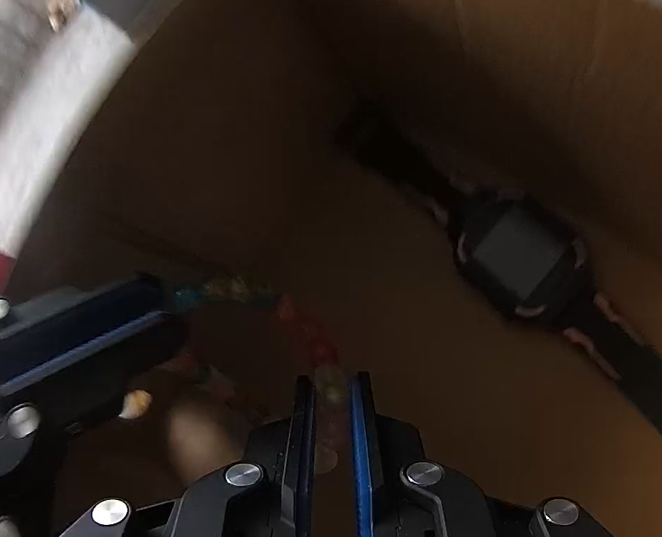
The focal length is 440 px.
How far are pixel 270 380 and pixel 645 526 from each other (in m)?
0.150

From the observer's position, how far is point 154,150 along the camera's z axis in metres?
0.137

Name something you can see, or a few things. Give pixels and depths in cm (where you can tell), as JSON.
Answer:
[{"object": "bracelet", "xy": [307, 336]}, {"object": "box", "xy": [648, 51], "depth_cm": 6.4}]

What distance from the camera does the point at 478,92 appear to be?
0.409 feet

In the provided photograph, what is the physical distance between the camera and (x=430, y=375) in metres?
0.141

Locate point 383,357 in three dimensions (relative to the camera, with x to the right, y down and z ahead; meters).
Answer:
(0.018, 0.031, 0.149)

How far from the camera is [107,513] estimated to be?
0.060 m

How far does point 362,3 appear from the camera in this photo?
121 mm

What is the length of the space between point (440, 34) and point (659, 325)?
4.52 inches

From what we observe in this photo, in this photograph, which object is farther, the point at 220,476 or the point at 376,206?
the point at 376,206

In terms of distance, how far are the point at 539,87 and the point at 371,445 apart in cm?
10.0

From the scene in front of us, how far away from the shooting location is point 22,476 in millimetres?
68

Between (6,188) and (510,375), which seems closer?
(510,375)

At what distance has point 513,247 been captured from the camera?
0.131 metres

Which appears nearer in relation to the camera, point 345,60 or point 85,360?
point 85,360

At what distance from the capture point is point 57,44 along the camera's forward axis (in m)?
1.546

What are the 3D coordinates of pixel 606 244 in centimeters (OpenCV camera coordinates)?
(9.3, -0.9, 12.7)
